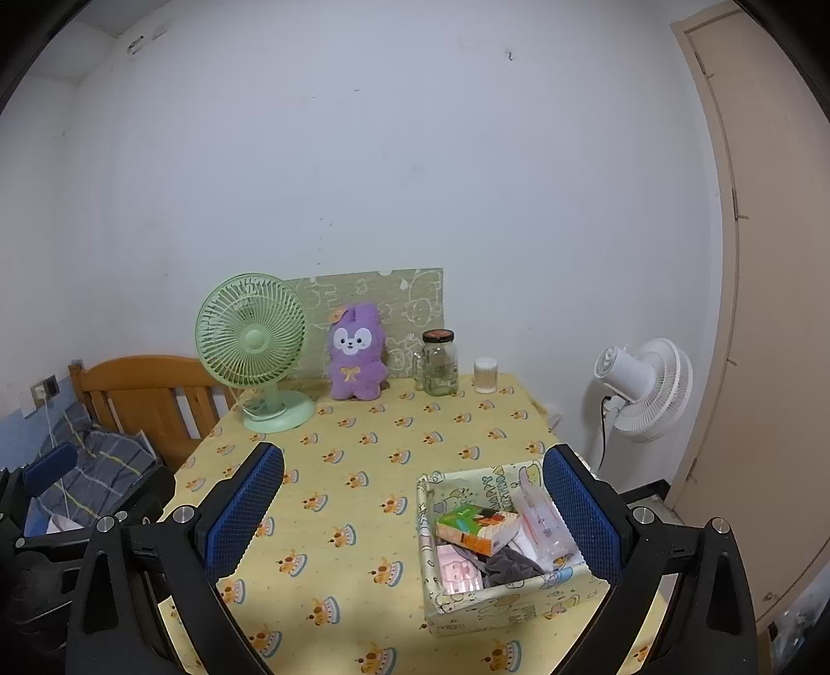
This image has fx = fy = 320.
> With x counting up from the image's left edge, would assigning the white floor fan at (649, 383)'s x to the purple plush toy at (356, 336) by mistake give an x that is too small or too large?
Too large
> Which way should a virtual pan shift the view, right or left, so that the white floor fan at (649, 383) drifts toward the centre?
Right
